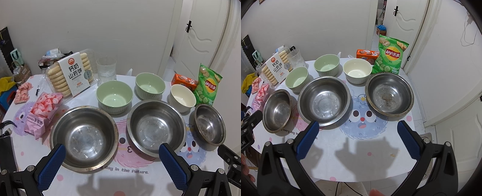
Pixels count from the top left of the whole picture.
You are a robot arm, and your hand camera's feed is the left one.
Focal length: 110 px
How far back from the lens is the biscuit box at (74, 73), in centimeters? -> The biscuit box at (74, 73) sits about 36.9 cm away.
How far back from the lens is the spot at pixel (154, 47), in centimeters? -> 90.6 cm from the camera.
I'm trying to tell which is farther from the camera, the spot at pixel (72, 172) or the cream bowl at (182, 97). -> The cream bowl at (182, 97), it's more distant.
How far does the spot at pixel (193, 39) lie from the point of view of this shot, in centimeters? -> The depth is 119.7 cm.
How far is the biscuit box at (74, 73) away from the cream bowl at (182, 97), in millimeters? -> My estimate is 432 mm.
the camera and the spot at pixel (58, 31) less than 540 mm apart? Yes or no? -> no
